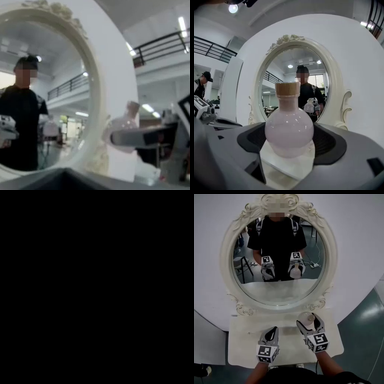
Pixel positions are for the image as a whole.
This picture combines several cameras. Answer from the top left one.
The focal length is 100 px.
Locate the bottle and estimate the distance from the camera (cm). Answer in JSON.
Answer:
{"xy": [124, 122], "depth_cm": 20.5}

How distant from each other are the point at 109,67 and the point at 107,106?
23.6 cm

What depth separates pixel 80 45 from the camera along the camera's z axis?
1.490 feet

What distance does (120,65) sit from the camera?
2.533 feet

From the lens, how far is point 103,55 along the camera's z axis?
1.897 feet

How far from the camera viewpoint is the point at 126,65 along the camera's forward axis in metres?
0.888

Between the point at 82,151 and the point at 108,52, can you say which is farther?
the point at 108,52

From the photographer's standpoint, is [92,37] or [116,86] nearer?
[92,37]

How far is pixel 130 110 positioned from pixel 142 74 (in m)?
3.026

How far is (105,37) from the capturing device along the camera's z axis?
68.9cm

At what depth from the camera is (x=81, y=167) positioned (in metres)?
0.280

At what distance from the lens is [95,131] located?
376 millimetres

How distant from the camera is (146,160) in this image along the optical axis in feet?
0.650

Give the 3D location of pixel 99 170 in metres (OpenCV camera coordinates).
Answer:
(0.041, 0.312, 0.359)

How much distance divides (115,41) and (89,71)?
0.538m

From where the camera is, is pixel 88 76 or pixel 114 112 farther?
pixel 114 112

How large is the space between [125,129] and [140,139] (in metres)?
0.031

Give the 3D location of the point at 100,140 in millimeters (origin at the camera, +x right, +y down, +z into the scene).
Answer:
(30, 182, 388)
